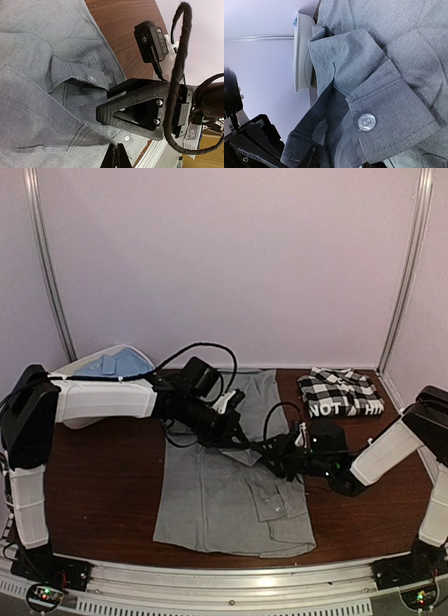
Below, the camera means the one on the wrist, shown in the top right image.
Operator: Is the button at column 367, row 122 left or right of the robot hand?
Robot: right
